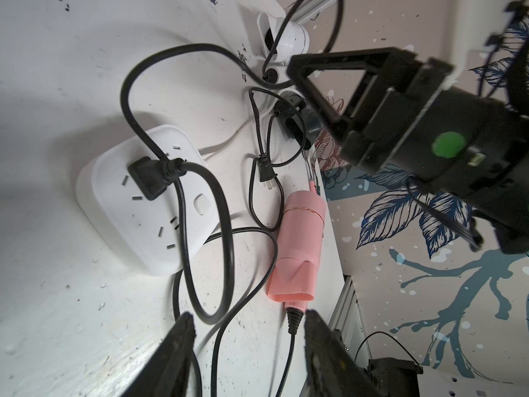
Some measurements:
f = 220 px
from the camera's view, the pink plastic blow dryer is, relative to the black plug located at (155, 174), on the right.
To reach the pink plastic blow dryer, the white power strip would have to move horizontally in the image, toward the right.
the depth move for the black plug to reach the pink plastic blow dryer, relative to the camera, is farther
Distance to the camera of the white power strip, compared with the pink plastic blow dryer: closer.
